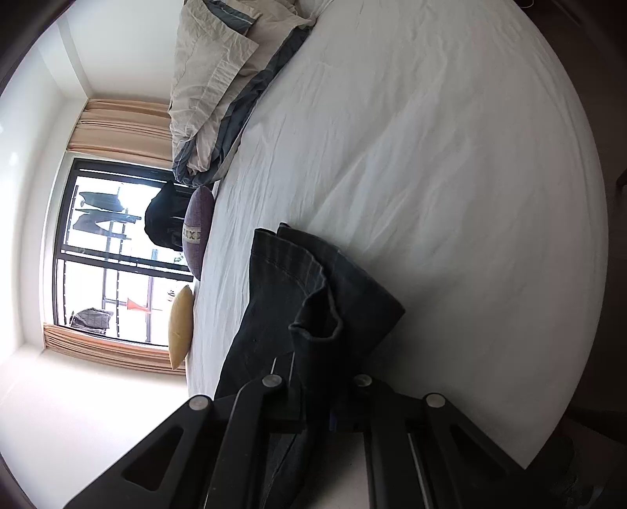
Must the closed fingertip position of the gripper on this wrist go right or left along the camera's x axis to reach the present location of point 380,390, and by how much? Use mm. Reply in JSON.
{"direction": "right", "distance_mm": 23}

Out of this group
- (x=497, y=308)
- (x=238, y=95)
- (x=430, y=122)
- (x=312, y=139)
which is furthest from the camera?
(x=238, y=95)

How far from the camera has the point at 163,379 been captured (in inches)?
78.40

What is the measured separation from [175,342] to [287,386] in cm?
115.2

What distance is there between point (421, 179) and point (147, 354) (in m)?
2.846

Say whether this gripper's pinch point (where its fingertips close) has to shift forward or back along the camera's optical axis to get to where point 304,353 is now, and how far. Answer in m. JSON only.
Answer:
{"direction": "back", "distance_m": 0.050}

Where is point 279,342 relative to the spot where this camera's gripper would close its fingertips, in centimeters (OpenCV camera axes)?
(-2.6, 1.7, 4.1)

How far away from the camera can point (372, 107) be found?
0.140 meters

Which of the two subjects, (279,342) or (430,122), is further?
(279,342)

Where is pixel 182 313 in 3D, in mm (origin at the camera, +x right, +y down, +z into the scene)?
(-626, 212, 1014)

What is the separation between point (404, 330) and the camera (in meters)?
0.098

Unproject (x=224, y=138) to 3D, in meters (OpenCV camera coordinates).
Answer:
(-0.318, -0.469, 0.721)

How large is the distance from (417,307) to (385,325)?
0.052ft

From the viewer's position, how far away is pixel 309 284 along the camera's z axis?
0.485 feet

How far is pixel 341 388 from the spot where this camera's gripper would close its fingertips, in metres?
0.048

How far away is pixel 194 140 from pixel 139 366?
7.950ft

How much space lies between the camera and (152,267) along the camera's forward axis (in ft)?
7.187

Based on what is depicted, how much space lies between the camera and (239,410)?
64 mm

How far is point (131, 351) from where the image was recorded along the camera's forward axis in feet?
6.297

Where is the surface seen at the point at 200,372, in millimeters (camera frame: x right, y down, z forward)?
(-372, 336, 672)

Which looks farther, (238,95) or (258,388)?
(238,95)

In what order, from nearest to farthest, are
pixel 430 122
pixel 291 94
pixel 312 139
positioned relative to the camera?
1. pixel 430 122
2. pixel 312 139
3. pixel 291 94

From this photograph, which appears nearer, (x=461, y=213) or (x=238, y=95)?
(x=461, y=213)

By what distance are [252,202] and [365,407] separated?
0.356 meters

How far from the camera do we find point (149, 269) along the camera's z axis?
216.1 centimetres

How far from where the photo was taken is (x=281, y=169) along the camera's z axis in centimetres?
27.9

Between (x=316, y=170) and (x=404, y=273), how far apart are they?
0.132 m
